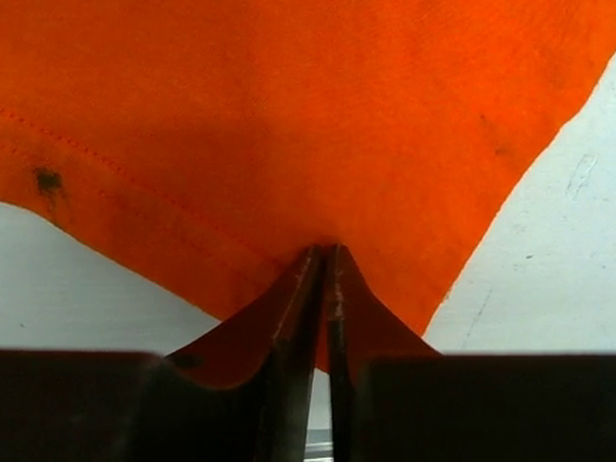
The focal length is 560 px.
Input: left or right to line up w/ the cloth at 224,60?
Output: Left
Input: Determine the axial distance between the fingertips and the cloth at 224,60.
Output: 1.6 centimeters
